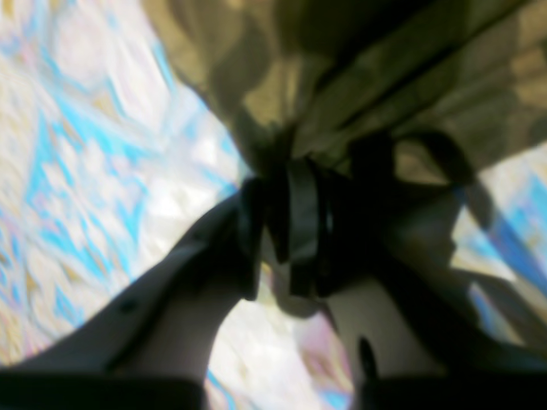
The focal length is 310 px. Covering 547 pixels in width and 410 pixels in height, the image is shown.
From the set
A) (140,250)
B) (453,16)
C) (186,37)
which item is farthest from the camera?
(140,250)

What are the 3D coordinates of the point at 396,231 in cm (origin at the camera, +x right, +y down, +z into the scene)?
(3.7, 0.8, 9.0)

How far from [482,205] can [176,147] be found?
0.319 feet

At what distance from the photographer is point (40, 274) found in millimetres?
166

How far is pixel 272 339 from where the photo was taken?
0.123 metres

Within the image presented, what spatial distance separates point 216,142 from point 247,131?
0.038ft

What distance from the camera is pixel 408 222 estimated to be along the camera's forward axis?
8.9cm

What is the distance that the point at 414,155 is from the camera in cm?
8.6

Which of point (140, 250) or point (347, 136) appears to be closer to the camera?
point (347, 136)

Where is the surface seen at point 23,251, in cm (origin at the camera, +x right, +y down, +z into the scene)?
(-13.0, 2.4, 16.6)

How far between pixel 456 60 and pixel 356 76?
2.4cm

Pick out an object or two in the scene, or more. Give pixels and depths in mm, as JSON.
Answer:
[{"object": "T-shirt", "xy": [401, 74], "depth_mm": 80}]

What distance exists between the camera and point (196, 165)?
109 millimetres

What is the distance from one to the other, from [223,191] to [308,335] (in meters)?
0.063

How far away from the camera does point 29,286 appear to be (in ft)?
0.572

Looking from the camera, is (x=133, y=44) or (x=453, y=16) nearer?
(x=453, y=16)

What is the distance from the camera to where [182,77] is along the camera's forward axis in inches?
3.98

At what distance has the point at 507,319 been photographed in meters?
0.087
